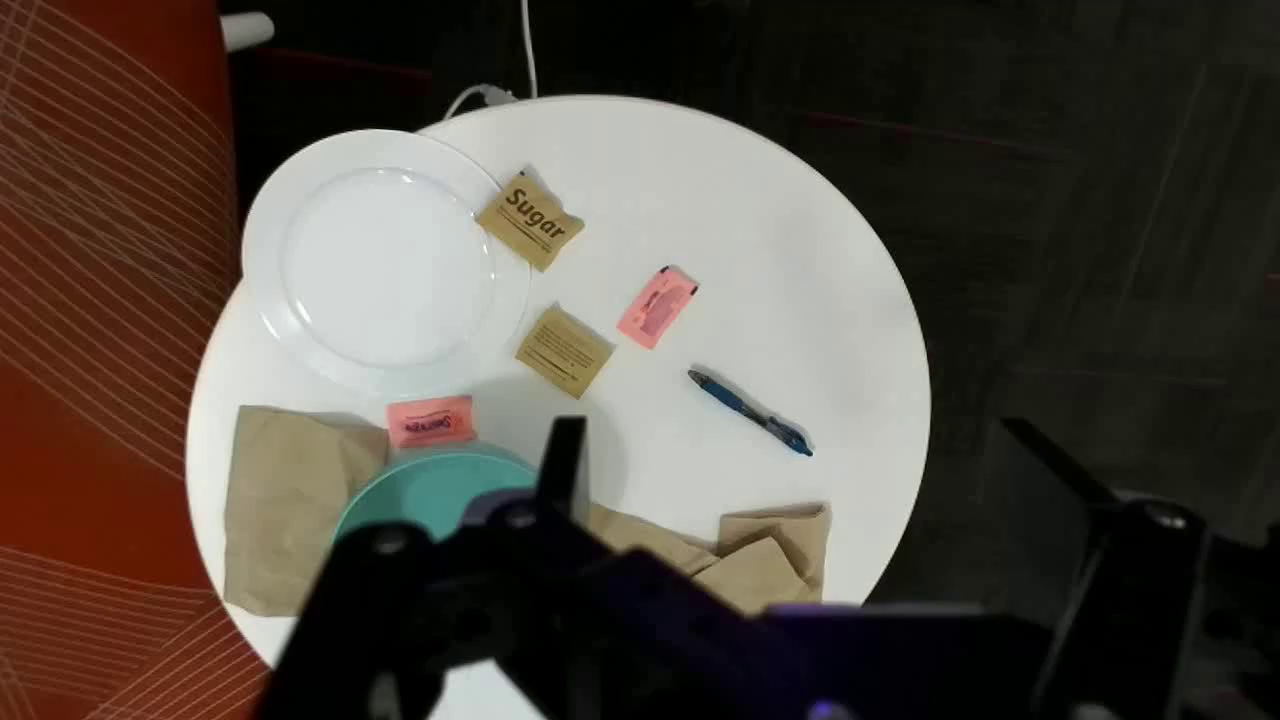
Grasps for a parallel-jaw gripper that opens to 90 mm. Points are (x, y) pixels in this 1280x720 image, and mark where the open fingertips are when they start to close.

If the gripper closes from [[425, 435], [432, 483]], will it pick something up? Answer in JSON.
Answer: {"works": true}

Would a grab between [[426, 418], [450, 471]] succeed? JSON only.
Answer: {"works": true}

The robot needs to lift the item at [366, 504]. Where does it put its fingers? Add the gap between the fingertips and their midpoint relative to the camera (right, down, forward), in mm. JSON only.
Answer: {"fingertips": [[421, 429], [443, 472]], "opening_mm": 39, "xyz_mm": [-157, 65, 540]}

